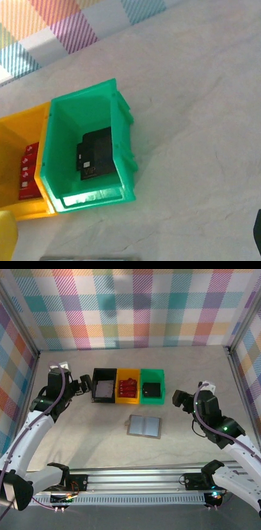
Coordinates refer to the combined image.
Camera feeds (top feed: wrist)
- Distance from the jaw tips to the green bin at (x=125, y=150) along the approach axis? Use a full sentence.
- Along where the gripper points, the separation between its tips and the green bin at (x=125, y=150) is 21.3 centimeters.
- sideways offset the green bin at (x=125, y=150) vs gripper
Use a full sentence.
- The left-right offset of the green bin at (x=125, y=150) with respect to the end effector is 1.1 centimeters to the left.
